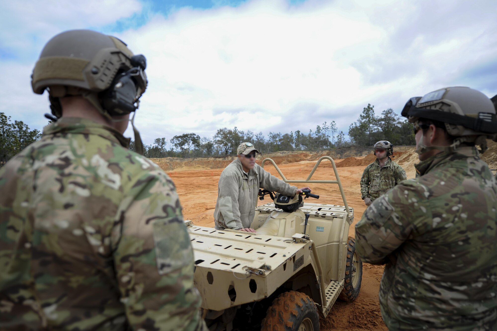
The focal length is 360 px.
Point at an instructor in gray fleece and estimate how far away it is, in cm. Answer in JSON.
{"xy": [245, 190], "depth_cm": 303.9}
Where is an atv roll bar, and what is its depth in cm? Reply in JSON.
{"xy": [315, 181], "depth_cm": 313.4}
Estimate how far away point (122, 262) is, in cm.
96.1
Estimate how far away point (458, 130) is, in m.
1.42
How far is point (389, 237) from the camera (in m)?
1.41
